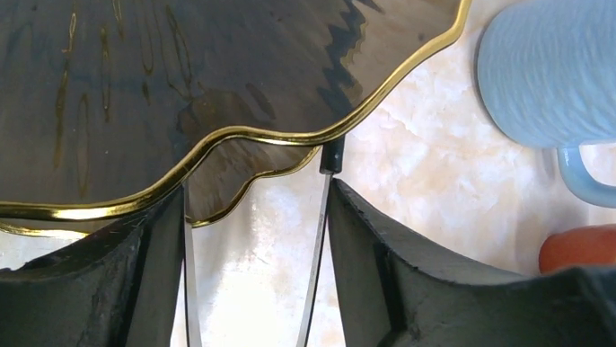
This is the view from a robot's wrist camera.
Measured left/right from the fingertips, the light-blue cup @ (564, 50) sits 0.161 m to the right.
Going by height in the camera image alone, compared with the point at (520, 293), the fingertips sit higher.
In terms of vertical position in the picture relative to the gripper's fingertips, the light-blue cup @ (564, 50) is further up.
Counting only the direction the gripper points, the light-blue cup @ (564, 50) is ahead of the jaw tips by 0.085 m.
